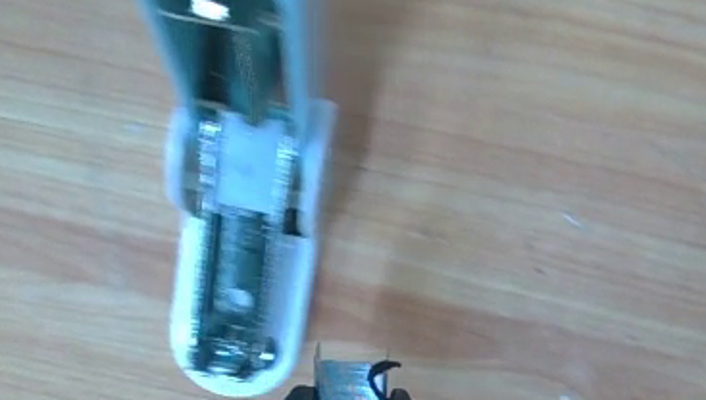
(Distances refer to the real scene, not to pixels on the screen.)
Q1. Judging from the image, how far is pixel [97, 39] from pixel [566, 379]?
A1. about 0.123 meters

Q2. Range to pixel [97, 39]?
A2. about 0.176 meters

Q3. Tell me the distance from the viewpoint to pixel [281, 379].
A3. about 0.177 meters

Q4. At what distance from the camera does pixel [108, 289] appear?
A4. about 0.184 meters

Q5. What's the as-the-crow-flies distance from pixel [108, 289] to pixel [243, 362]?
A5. about 0.036 meters

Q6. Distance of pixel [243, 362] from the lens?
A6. about 0.174 meters

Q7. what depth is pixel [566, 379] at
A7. about 0.179 meters

